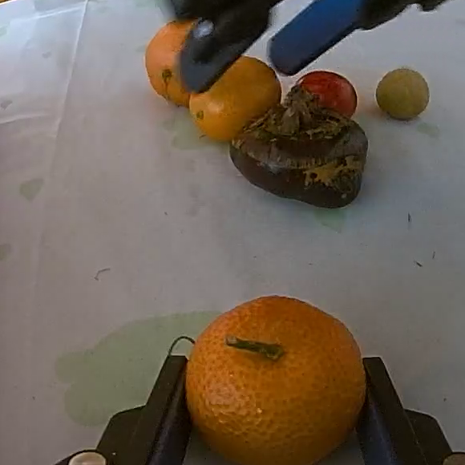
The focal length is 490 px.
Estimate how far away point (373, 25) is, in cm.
16.8
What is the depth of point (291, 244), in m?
0.164
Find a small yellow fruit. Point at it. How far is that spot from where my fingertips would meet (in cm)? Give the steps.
Where the fingertips would meet: pixel (270, 369), depth ≈ 13.1 cm
Small yellow fruit: pixel (402, 94), depth ≈ 21.3 cm
Ahead = object depth − fingertip depth = 21.3 − 13.1 = 8.2 cm
Right of the fingertips ≈ 6.0 cm
Down from the fingertips ≈ -10.2 cm
Total distance = √(ahead² + right² + down²) = √(8.2² + 6.0² + (-10.2)²) = 14.4 cm
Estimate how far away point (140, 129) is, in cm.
21.3
